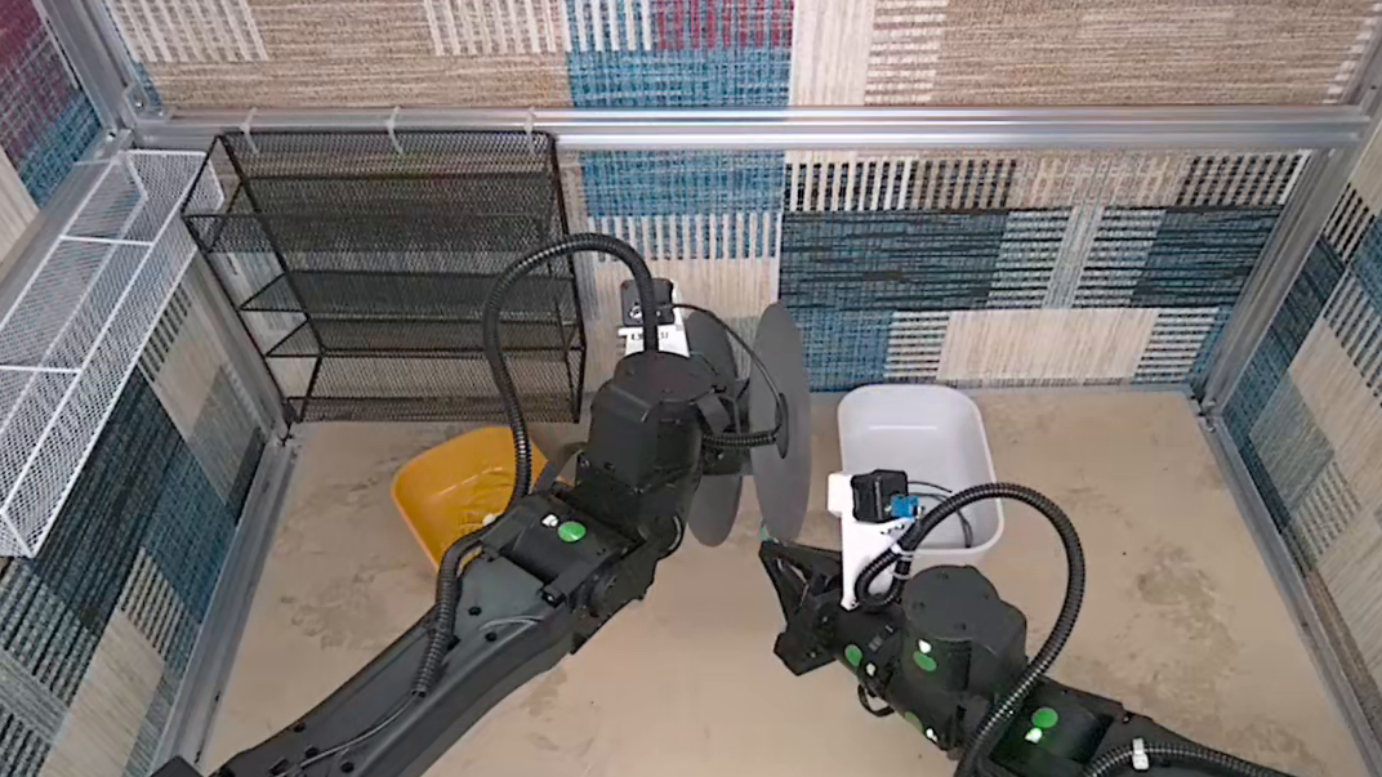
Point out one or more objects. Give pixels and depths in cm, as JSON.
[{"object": "white wire mesh basket", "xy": [0, 465], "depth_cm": 71.7}, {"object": "black wire mesh shelf", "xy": [375, 277], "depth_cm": 112.4}]
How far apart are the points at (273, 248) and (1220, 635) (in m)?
1.083
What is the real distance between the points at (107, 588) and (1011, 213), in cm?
100.3
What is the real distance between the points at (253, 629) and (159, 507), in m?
0.157
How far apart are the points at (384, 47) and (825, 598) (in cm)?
67.7
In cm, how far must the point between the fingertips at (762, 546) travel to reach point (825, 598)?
10.8
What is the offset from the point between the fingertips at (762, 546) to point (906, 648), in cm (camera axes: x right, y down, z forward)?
7.8, 5.3, -15.9
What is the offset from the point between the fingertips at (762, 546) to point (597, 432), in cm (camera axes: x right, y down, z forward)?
-10.4, -7.6, -18.7
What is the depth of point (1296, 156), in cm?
104.8
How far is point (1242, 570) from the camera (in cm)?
108.1
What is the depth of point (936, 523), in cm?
63.7
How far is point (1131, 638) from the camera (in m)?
1.016
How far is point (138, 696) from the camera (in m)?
0.959
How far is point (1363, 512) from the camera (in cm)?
101.1
